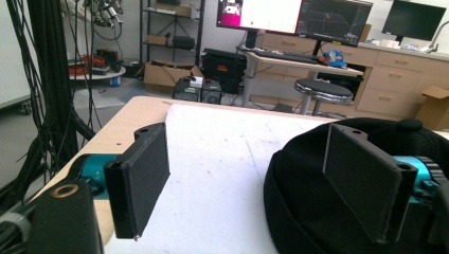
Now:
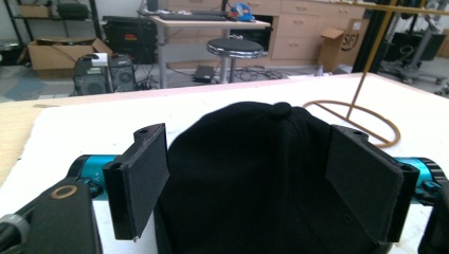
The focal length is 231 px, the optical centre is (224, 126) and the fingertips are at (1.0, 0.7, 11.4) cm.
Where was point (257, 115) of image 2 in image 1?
[383, 127]
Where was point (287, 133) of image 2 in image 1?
[419, 142]
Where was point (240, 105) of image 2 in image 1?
[363, 119]
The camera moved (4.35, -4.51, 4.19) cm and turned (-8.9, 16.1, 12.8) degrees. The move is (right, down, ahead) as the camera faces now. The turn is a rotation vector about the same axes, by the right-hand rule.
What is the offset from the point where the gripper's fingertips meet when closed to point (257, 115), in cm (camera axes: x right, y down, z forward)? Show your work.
Same point in image 1: (383, 127)
Lens distortion: small
Without the rotation = (383, 127) rotated by (8.9, -16.1, -12.8) degrees = (297, 68)
Parallax in y = 68 - 115 = -47 px
Pixels from centre = 68 - 126 = -58 px
Depth = (focal length * move down - pixels from centre * move ahead) / parallax = (231 * (-4.51) - (-58) * 4.19) / (-47) = (-1041.81 - (-243.02)) / (-47) = -798.79 / (-47) = 17.0 cm
Right of the camera = (x - centre x) * depth / focal length = (257 - 224) * 17.0 / 231 = 2.4 cm
Down from the camera = (y - centre y) * depth / focal length = (115 - 126) * 17.0 / 231 = -0.8 cm
From the fingertips = (right, down, depth) - fingertips = (2.4, -0.8, 17.0) - (1.0, 0.7, 11.4) = (1.4, -1.5, 5.6) cm
Between the fingers? no
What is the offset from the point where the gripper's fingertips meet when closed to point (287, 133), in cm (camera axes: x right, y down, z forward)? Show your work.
Same point in image 1: (419, 142)
Lens distortion: small
Without the rotation = (419, 142) rotated by (8.9, -16.1, -12.8) degrees = (325, 76)
Parallax in y = 76 - 133 = -57 px
Pixels from centre = 76 - 126 = -50 px
Depth = (focal length * move down - pixels from centre * move ahead) / parallax = (231 * (-4.51) - (-50) * 4.19) / (-57) = (-1041.81 - (-209.5)) / (-57) = -832.31 / (-57) = 14.6 cm
Right of the camera = (x - centre x) * depth / focal length = (287 - 224) * 14.6 / 231 = 4.0 cm
Down from the camera = (y - centre y) * depth / focal length = (133 - 126) * 14.6 / 231 = 0.4 cm
From the fingertips = (right, down, depth) - fingertips = (4.0, 0.4, 14.6) - (1.0, 0.7, 11.4) = (3.0, -0.3, 3.2) cm
Between the fingers? no
